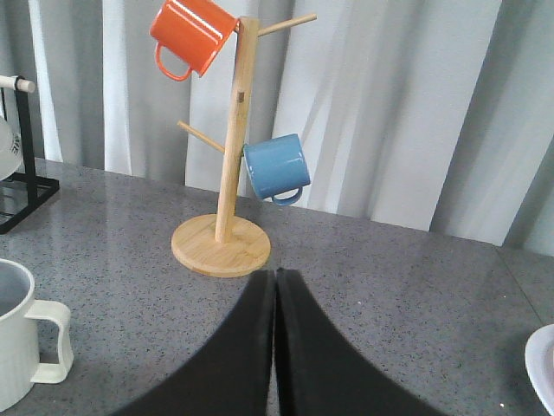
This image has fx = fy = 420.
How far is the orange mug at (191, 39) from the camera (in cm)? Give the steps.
Physical size ~ 7.2 cm
Edges: (156, 16), (215, 55)
Size in pixels = sqrt((215 - 156)**2 + (55 - 16)**2) = 71 px
Distance = focal length * physical size / size in pixels = 420 * 7.2 / 71 = 42.6 cm
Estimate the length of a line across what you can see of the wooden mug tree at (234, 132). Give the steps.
Physical size ~ 29.4 cm
Edges: (206, 275), (257, 19)
Size in pixels = sqrt((257 - 206)**2 + (275 - 19)**2) = 261 px
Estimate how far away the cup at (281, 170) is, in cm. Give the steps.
Physical size ~ 6.7 cm
Edges: (250, 178), (306, 165)
Size in pixels = sqrt((306 - 250)**2 + (178 - 165)**2) = 57 px
Distance = focal length * physical size / size in pixels = 420 * 6.7 / 57 = 49.4 cm
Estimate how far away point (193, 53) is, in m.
0.440
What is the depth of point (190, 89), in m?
0.674
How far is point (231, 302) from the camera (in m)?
0.482
